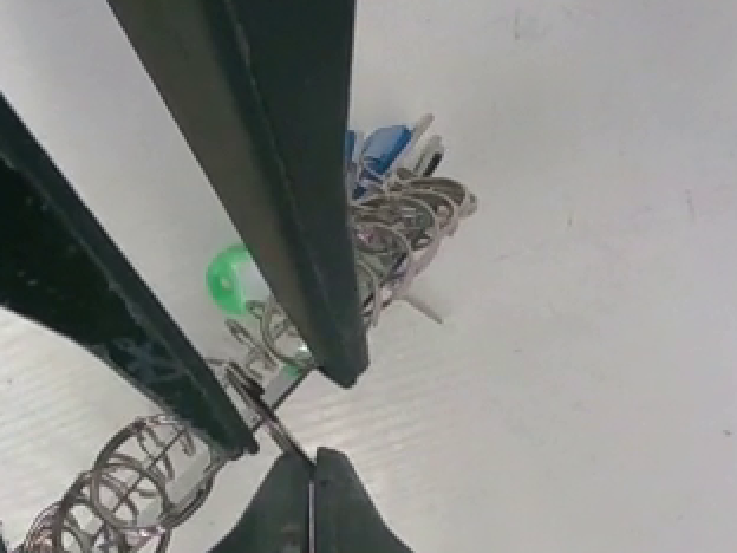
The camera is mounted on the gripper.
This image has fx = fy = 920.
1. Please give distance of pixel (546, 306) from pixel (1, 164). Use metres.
0.273 metres
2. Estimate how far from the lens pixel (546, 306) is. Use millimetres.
329 millimetres
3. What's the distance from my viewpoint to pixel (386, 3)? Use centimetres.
31.7 centimetres
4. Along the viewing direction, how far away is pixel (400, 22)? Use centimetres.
31.8 centimetres
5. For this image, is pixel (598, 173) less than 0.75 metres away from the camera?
yes
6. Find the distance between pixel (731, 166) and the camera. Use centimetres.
33.4 centimetres
